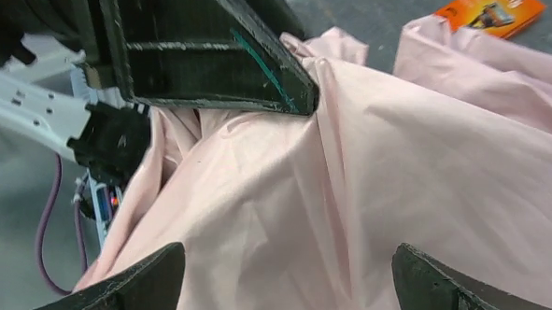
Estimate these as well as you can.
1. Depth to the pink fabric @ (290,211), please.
15.5 centimetres.
